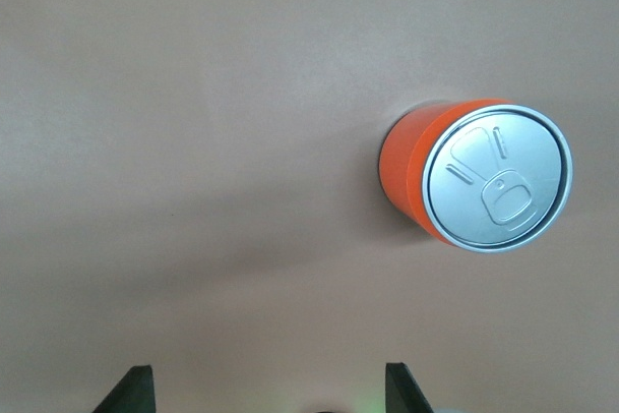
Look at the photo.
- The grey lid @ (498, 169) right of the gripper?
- Yes.
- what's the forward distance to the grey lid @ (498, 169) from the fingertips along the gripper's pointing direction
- The grey lid @ (498, 169): 0.270 m.
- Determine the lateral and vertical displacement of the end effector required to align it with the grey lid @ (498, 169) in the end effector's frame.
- The gripper should go 0.233 m right and 0.091 m up.
